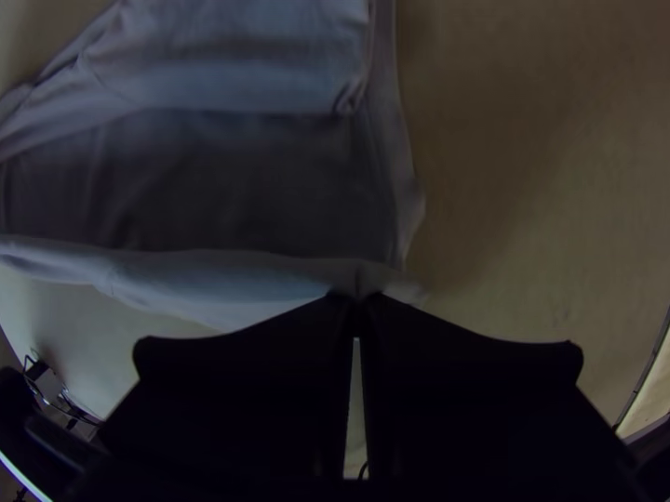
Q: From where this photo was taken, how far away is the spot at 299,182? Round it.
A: about 17 cm
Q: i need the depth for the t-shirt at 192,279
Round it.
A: about 13 cm
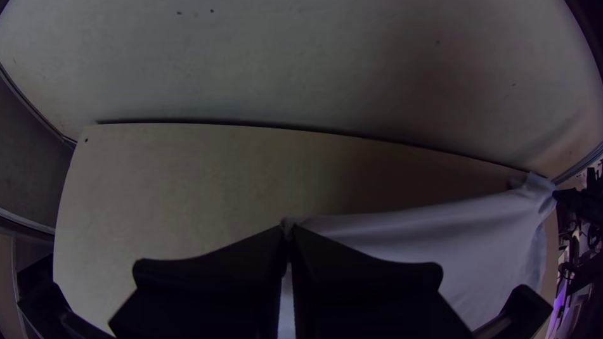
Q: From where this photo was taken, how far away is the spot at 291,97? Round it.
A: about 22 cm
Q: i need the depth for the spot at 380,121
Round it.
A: about 25 cm
